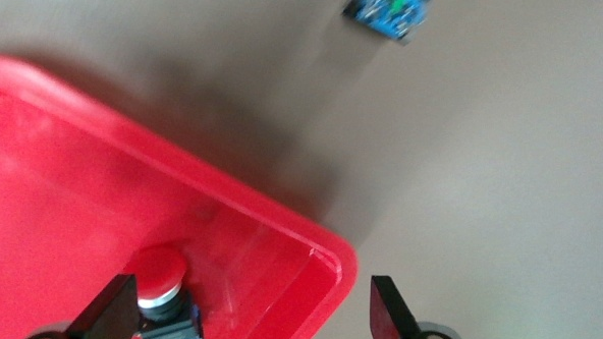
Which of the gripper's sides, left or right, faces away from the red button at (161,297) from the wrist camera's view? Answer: Right.
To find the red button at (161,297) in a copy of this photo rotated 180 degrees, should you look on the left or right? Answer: Right.
